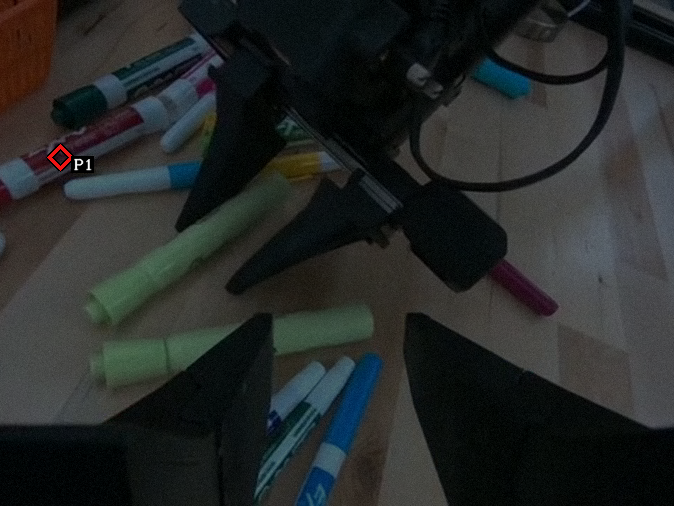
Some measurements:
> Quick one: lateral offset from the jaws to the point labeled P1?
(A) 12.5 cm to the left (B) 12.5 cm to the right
(A) 12.5 cm to the left
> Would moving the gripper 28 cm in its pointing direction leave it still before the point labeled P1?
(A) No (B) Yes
(A) No
